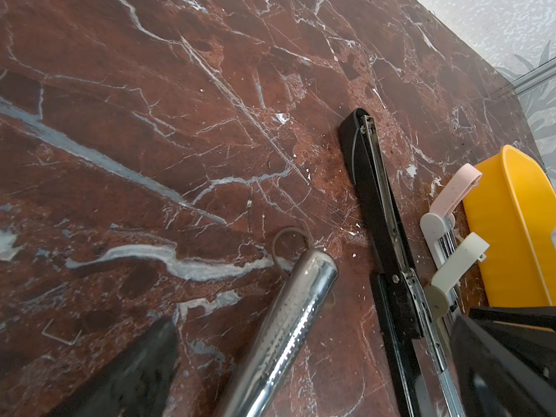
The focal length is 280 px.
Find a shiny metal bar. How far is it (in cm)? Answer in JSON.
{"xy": [255, 383], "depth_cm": 13.6}
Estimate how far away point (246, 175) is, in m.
0.200
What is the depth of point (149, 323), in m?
0.140
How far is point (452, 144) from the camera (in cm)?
41.8
